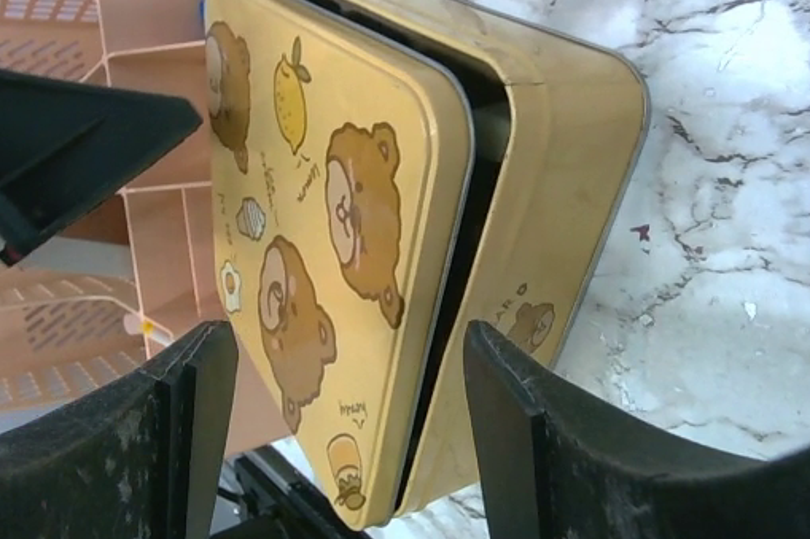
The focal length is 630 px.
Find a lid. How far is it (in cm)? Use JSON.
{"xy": [342, 155], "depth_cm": 20.2}
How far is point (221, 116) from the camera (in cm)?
29.6
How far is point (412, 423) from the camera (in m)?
0.21
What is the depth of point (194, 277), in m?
0.38
